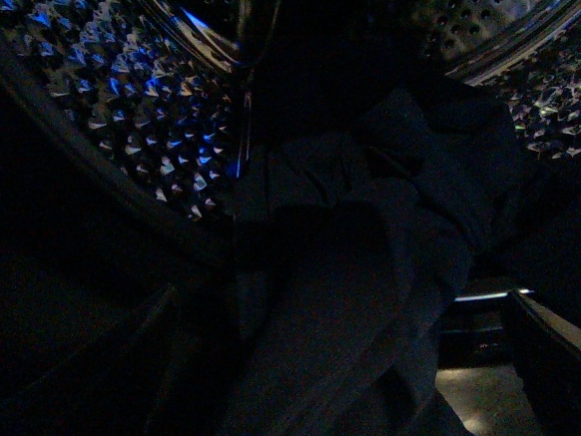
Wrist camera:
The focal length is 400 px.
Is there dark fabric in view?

Yes, there is dark fabric in the middle of the view.

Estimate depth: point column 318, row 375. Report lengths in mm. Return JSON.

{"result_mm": 114}

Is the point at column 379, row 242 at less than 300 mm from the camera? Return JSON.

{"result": true}

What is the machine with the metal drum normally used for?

Washing laundry.

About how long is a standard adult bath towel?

About 140 cm.

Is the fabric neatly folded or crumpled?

The fabric is crumpled and bunched up.

